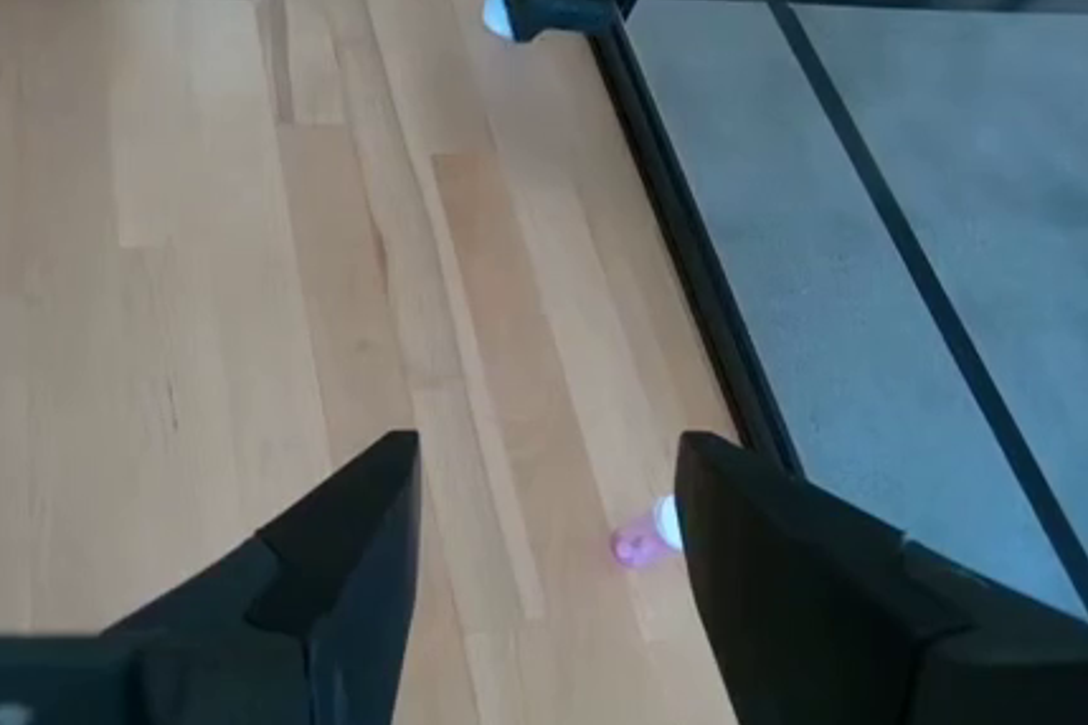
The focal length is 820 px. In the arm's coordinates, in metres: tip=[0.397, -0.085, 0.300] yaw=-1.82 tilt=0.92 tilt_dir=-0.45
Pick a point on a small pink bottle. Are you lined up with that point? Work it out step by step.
Small pink bottle: pixel (647, 538)
Where the gripper would land if it went straight down: (316, 714)
Error right in the picture ≈ 0.165 m
Error up in the picture ≈ 0.087 m
Picture right, in the arm's axes = (cos(yaw), sin(yaw)) = (cos(-1.82), sin(-1.82)) = (-0.247, -0.969)
Picture up, in the arm's axes = (-sin(yaw), cos(yaw)) = (0.969, -0.247)
Move = error right × picture right + error up × picture up = 0.165 × (-0.247, -0.969) + 0.087 × (0.969, -0.247) = (0.044, -0.181) m
New position = tip + move = (0.397, -0.085) + (0.044, -0.181) = (0.441, -0.266) m
Length of the move = √(0.044² + (-0.181)²) = 0.186 m
Lined up (within 0.02 m)? 0.186 ≥ 0.02, so no
